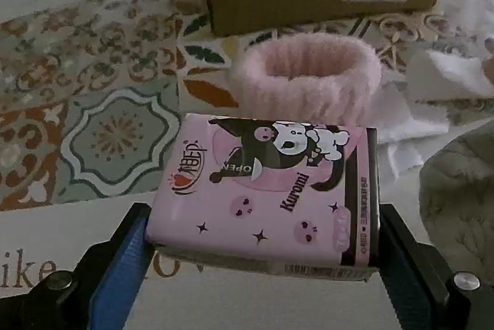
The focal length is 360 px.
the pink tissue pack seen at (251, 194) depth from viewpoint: 0.108 m
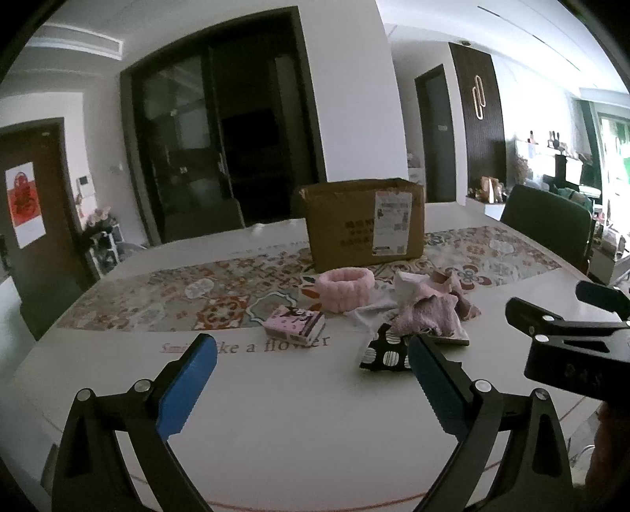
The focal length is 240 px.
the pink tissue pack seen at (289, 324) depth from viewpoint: 0.314 m
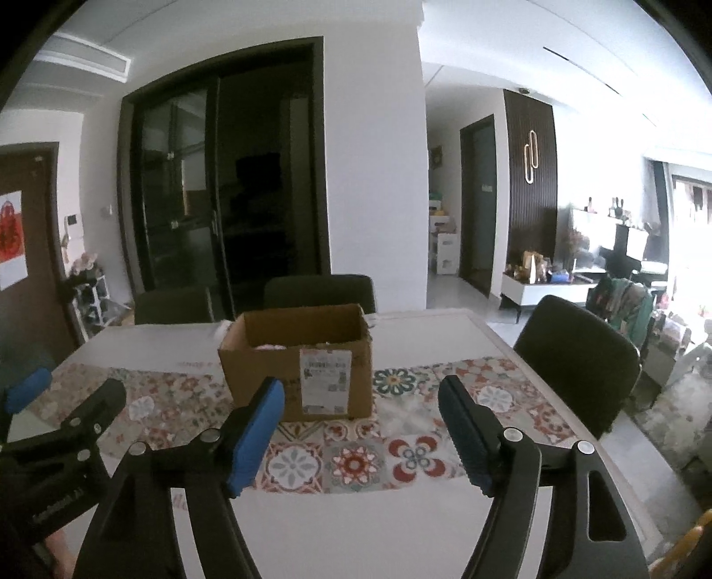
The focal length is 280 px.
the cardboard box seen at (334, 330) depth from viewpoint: 0.530 m
